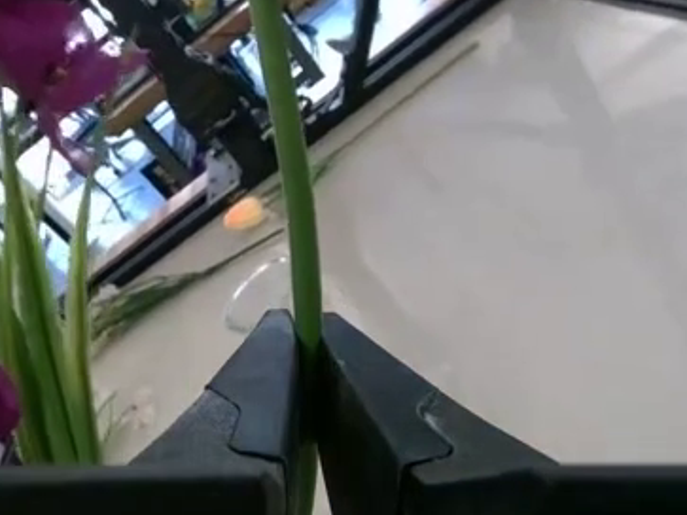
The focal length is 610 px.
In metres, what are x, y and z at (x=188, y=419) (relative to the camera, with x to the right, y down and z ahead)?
(-0.017, 0.018, 0.067)

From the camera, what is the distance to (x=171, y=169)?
2.116 m

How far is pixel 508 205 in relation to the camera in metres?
0.458

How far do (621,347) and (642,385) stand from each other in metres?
0.024

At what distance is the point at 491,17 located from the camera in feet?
2.222

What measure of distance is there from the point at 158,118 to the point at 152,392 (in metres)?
1.657

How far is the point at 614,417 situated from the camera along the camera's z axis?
311 mm

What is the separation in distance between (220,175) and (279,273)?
272 millimetres

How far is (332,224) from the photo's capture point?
23.18 inches

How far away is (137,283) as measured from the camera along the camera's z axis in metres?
0.784

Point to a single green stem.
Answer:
(305,279)

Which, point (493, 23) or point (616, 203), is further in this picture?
point (493, 23)

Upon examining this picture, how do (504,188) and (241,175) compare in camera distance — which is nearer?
(504,188)

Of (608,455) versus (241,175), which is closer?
(608,455)

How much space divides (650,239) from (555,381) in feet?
0.324

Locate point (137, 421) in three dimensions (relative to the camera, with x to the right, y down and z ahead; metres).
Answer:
(-0.193, 0.153, 0.552)

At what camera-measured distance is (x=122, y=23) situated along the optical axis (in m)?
0.629

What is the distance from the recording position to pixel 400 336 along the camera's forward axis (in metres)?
0.432
